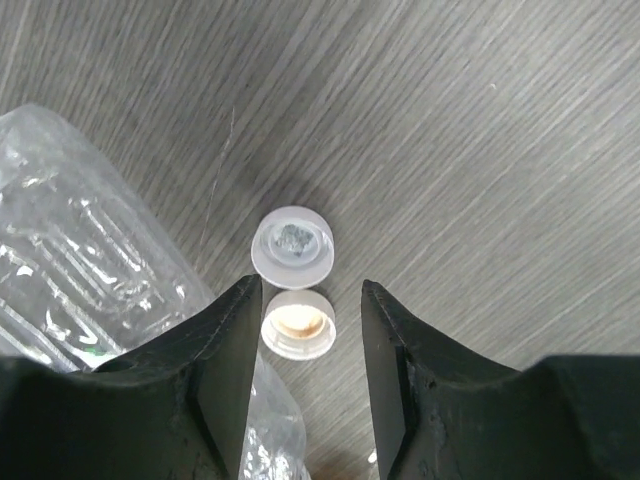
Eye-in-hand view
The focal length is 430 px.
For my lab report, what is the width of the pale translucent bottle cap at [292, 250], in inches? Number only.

1.2

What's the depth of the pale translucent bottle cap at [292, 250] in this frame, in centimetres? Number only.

16.3

